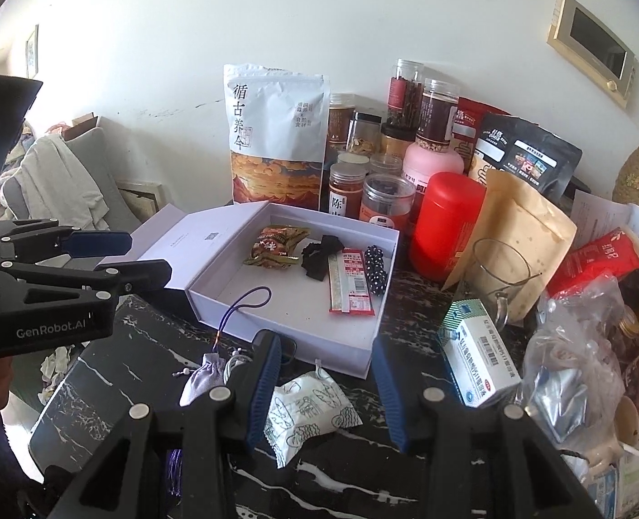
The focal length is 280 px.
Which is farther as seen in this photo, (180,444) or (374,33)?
(374,33)

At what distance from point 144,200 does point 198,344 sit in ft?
2.78

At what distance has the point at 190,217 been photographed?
1.718ft

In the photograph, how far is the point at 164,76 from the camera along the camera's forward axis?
597mm

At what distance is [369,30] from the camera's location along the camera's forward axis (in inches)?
16.08

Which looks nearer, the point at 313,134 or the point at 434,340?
the point at 434,340

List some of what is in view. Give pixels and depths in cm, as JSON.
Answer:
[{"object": "white sachet", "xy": [307, 411], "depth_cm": 21.4}, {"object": "medicine carton", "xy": [478, 354], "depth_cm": 23.9}]

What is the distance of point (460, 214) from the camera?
1.097 feet

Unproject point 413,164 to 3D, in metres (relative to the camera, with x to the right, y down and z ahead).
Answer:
(0.155, -0.158, 0.423)

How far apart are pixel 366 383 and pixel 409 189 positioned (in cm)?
29.5

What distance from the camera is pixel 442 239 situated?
36.9 centimetres

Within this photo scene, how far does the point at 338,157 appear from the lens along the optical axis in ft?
1.59

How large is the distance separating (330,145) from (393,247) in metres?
0.26

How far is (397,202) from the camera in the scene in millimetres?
404

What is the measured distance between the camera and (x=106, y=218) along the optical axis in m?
0.76

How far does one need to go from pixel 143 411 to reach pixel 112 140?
119.3 centimetres

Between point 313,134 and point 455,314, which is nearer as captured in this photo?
point 455,314

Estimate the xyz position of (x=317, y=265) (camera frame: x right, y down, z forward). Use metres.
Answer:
(-0.003, 0.008, 0.412)
